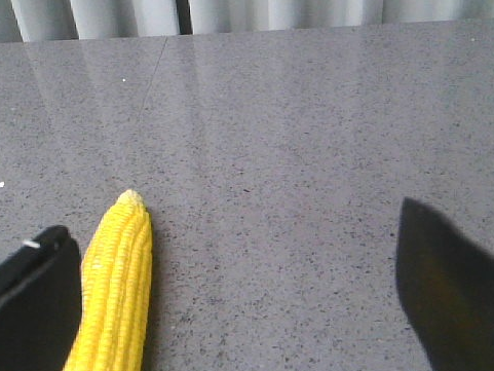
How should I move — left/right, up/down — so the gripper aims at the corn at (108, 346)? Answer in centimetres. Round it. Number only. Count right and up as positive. [-7, -14]
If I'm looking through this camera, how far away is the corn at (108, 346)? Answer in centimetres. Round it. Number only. 28
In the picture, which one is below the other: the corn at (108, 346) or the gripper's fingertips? the corn at (108, 346)
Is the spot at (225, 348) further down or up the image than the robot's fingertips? down
